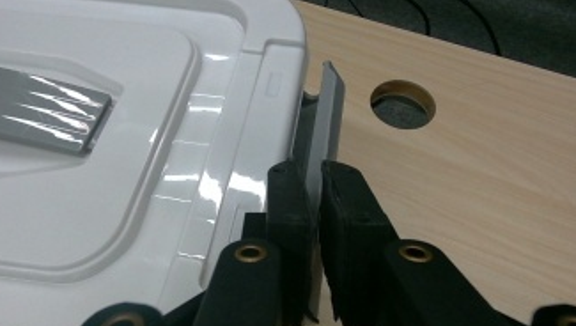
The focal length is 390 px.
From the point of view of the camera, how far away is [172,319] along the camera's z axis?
0.06 metres

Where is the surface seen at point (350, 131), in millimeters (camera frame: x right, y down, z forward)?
(46, -23, 286)

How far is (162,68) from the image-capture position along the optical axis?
12.2 cm

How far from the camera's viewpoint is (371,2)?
52.91 inches

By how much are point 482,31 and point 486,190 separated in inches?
47.65

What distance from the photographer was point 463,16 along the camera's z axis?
1.30 meters

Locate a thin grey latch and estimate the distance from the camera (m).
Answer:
(321,135), 0.104 m

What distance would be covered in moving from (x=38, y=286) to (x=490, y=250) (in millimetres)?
239

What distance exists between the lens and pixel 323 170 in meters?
0.10

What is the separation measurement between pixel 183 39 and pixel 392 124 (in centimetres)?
20.6

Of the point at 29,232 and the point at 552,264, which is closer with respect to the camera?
the point at 29,232

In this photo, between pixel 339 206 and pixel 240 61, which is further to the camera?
pixel 240 61

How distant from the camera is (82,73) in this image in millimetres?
125

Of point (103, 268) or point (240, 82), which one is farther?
point (240, 82)

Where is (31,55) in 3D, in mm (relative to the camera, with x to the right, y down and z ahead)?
(-90, -38, 132)

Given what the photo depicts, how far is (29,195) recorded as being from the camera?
9.2 cm

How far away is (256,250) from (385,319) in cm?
2.7

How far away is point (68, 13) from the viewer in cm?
16.1
